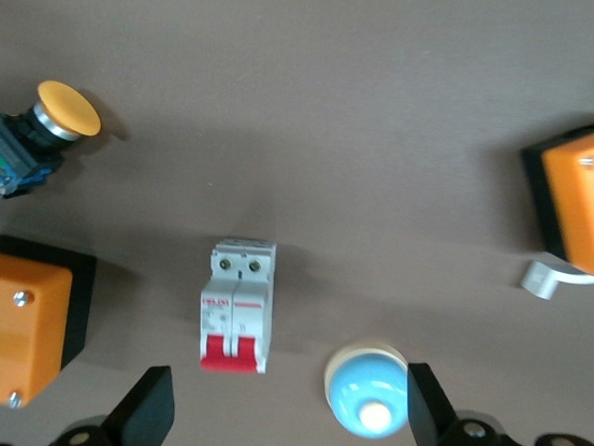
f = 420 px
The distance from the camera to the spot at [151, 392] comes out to 13.3 centimetres.
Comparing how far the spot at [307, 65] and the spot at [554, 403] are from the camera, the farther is the spot at [554, 403].
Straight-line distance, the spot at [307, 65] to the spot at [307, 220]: 10.2 centimetres.
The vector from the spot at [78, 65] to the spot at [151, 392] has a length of 22.9 centimetres.
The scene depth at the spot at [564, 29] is 25.3 centimetres.
